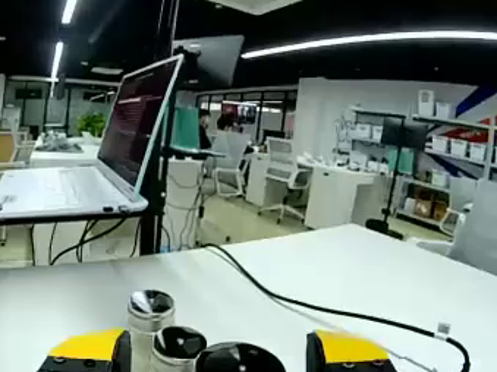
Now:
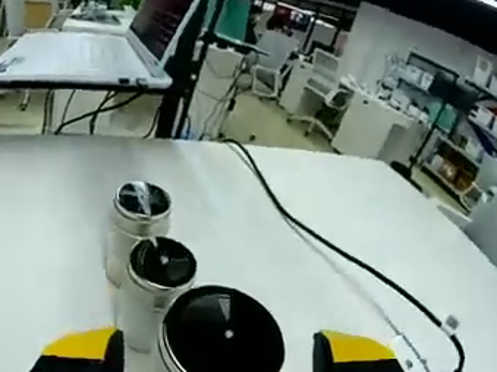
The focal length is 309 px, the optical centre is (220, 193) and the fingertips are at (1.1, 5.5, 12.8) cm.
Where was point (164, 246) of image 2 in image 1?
[178, 331]
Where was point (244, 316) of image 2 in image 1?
[251, 355]
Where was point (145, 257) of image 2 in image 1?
[165, 339]
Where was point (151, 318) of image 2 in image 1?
out of view
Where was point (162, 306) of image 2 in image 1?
out of view
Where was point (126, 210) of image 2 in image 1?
[139, 312]
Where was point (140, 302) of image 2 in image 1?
out of view
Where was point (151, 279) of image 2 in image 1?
[174, 355]
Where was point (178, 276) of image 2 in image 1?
[193, 350]
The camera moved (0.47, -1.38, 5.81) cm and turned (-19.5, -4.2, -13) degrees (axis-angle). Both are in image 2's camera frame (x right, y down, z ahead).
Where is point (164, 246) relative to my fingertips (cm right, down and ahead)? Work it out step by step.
Same point in image 1: (178, 331)
Lens distortion: too large to triangulate
Estimated depth ≈ 19.6 cm
Right of the camera = (x - centre x) · depth / focal length = (164 - 220) · 19.6 / 309 = -3.6 cm
Down from the camera = (y - centre y) · depth / focal length = (246 - 193) · 19.6 / 309 = 3.4 cm
From the fingertips = (right, down, depth) - fingertips = (-3.6, 3.4, 19.6) - (1.1, 5.5, 12.8) = (-4.7, -2.1, 6.8) cm
Would closing now pinch that exact spot? no
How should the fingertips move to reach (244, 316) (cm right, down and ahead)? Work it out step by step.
Same point in image 1: (251, 355)
Lens distortion: too large to triangulate
Estimated depth ≈ 12.0 cm
Right of the camera ≈ 1.0 cm
Down from the camera ≈ 5.1 cm
From the fingertips = (right, down, depth) - fingertips = (1.0, 5.1, 12.0) - (1.1, 5.5, 12.8) = (-0.1, -0.4, -0.8) cm
Would closing now pinch that exact spot? yes
